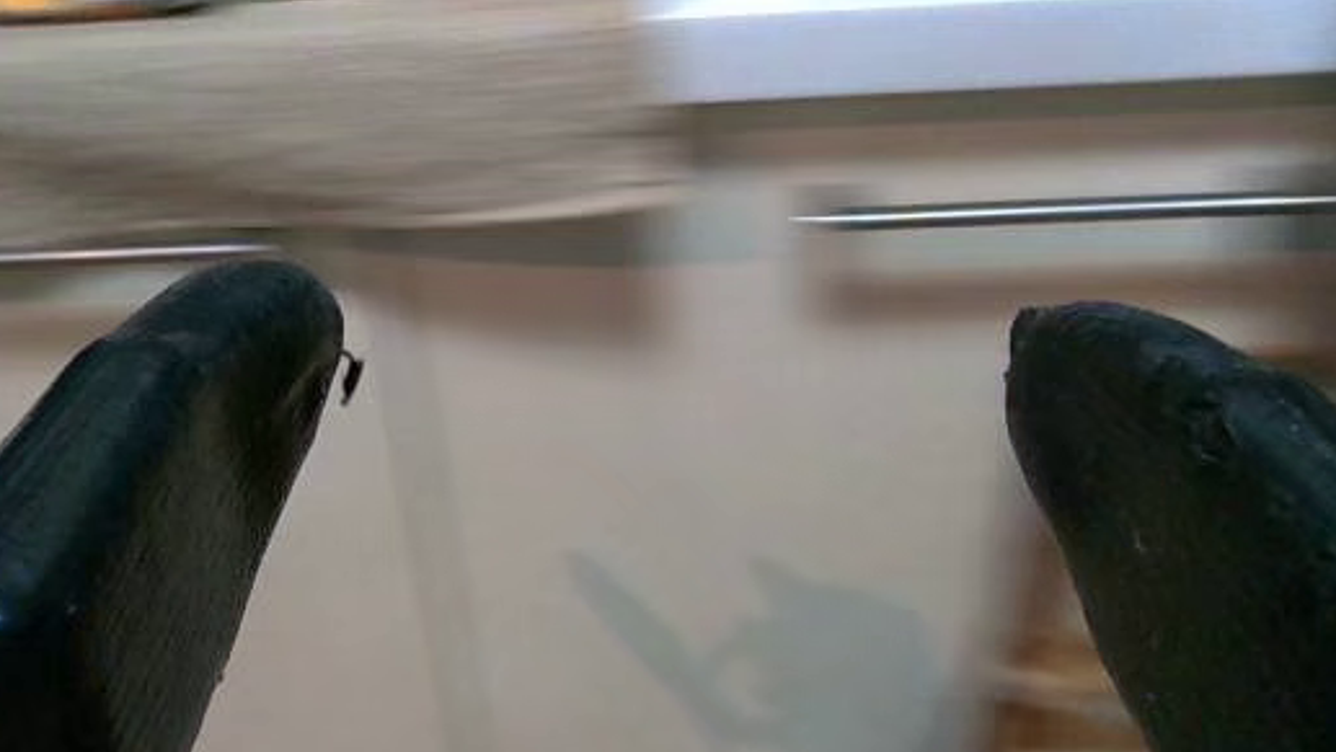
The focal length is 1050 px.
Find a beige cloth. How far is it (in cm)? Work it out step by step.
Location: (417, 107)
Edge pixels: (251, 6), (268, 225)
Apparent size = √((268 - 251)² + (225 - 6)²) = 220 px
Actual size ≈ 9.5 cm
Depth = focal length · actual size / apparent size = 1050 · 9.5 / 220 = 45.3 cm
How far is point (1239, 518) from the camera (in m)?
0.068
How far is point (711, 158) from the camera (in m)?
0.443
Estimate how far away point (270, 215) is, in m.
0.444
